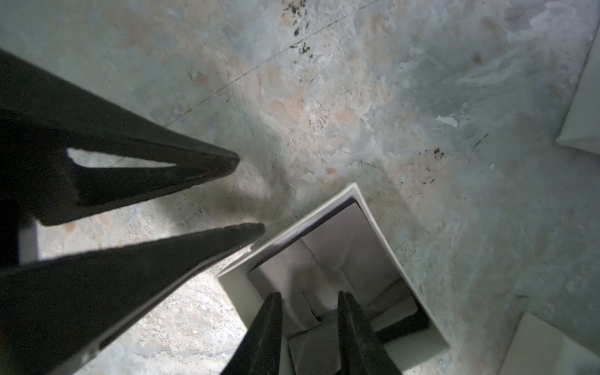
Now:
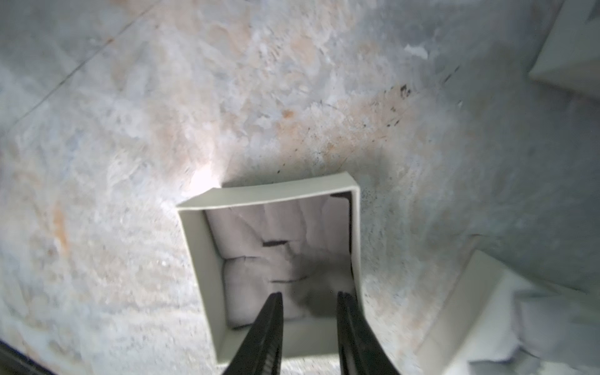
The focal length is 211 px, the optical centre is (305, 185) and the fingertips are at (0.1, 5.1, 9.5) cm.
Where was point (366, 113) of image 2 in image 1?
[402, 172]
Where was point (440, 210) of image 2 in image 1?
[482, 267]
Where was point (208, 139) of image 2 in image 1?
[258, 191]
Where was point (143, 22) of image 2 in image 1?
[217, 97]
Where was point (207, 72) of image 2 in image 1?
[264, 135]
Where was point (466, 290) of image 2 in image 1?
[520, 360]
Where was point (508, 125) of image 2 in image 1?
[543, 186]
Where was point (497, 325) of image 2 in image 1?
out of view
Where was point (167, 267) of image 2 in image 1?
[206, 310]
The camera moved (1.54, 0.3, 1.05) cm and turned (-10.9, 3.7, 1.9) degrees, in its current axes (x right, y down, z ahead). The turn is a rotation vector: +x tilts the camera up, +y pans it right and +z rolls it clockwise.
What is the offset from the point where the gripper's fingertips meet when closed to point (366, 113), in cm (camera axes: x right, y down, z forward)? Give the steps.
Match in image 1: (402, 172)
Lens distortion: small
With the camera's turn undone = (402, 172) rotated by (10.9, -3.7, -1.9) degrees = (388, 129)
Shift in x = 388 - 366 = 22 px
Pixels from centre = 388 - 305 = 83 px
Depth = (focal length * move right - pixels from centre * move ahead) / shift = (211 * 1.54 - 83 * 1.05) / 22 = (324.94 - 87.15) / 22 = 237.79 / 22 = 10.8 cm
Right of the camera: about 3.1 cm
Down from the camera: about -3.4 cm
From the fingertips = (right, down, depth) - fingertips = (3.1, -3.4, 10.8) - (0.1, 5.1, 9.5) = (3.0, -8.5, 1.3) cm
If I closed now, would that point be between the fingertips? no
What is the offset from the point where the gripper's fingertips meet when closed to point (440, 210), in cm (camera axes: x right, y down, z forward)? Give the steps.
Match in image 1: (482, 267)
Lens distortion: small
With the camera's turn undone = (482, 267) rotated by (10.9, -3.7, -1.9) degrees = (454, 216)
Shift in x = 454 - 440 = 14 px
Pixels from centre = 454 - 305 = 149 px
Depth = (focal length * move right - pixels from centre * move ahead) / shift = (211 * 1.54 - 149 * 1.05) / 14 = (324.94 - 156.45) / 14 = 168.49 / 14 = 12.0 cm
Right of the camera = (x - centre x) * depth / focal length = (440 - 305) * 12.0 / 211 = 7.7 cm
Down from the camera = (y - centre y) * depth / focal length = (210 - 185) * 12.0 / 211 = 1.4 cm
From the fingertips = (right, down, depth) - fingertips = (7.7, 1.4, 12.0) - (0.1, 5.1, 9.5) = (7.6, -3.7, 2.5) cm
If I closed now, would that point be between the fingertips? no
